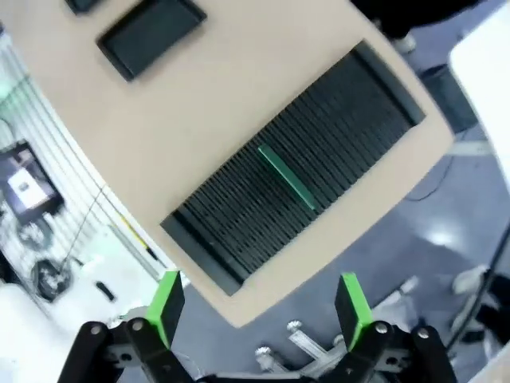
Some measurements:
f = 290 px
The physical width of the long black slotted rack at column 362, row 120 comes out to 17.5 cm.
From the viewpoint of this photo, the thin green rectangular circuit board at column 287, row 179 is 46.0 cm away.
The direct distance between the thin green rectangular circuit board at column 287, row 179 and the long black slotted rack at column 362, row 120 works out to 17.5 cm.
